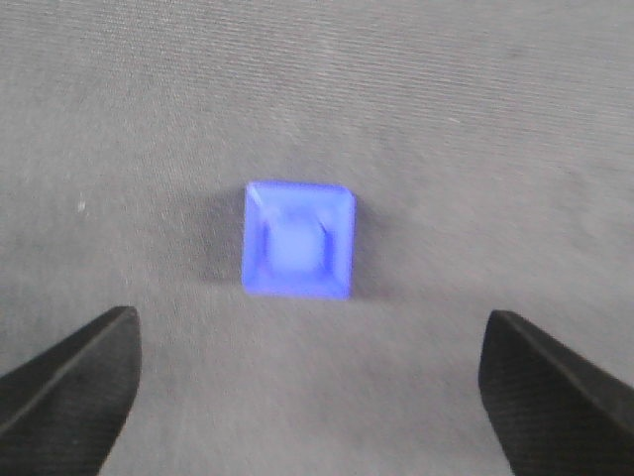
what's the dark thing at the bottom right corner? a gripper finger
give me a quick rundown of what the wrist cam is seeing A small blue square block sits near the middle of a dark grey surface. Two dark, blurry gripper fingers poke in from the lower left and lower right. Some faint light patches show on the surface.
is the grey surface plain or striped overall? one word Plain
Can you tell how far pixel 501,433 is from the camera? 108 mm
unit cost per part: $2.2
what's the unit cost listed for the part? The listed unit cost is $2.2 per part.
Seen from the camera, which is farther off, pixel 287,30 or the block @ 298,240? pixel 287,30
